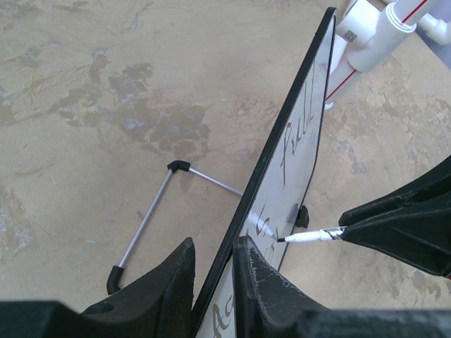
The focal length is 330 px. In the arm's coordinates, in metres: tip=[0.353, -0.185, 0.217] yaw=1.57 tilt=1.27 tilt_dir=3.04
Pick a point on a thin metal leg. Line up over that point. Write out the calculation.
Thin metal leg: at (228, 187)
Spot straight below the gripper: (219, 241)
Offset right in the image: about 0.062 m
Offset up in the image: about 0.118 m
Image right, in the arm's axes = (cos(yaw), sin(yaw)) = (cos(1.57), sin(1.57)) = (0.001, 1.000)
Image up, in the arm's axes = (-sin(yaw), cos(yaw)) = (-1.000, 0.001)
Move = offset right * image right + offset up * image up = 0.062 * (0.001, 1.000) + 0.118 * (-1.000, 0.001) = (-0.118, 0.062) m
New position = tip + move = (0.353, -0.185) + (-0.118, 0.062) = (0.235, -0.123) m
Distance to move = sqrt((-0.118)^2 + 0.062^2) = 0.133 m
Lined up to begin with (within 0.02 m)? 0.133 >= 0.02, so no
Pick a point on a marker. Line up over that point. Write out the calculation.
Marker: at (330, 234)
Spot straight below the gripper: (219, 241)
Offset right in the image: about 0.114 m
Offset up in the image: about 0.035 m
Image right, in the arm's axes = (cos(yaw), sin(yaw)) = (cos(1.57), sin(1.57)) = (0.001, 1.000)
Image up, in the arm's axes = (-sin(yaw), cos(yaw)) = (-1.000, 0.001)
Move = offset right * image right + offset up * image up = 0.114 * (0.001, 1.000) + 0.035 * (-1.000, 0.001) = (-0.035, 0.114) m
New position = tip + move = (0.353, -0.185) + (-0.035, 0.114) = (0.318, -0.071) m
Distance to move = sqrt((-0.035)^2 + 0.114^2) = 0.119 m
Lined up to begin with (within 0.02 m)? 0.119 >= 0.02, so no
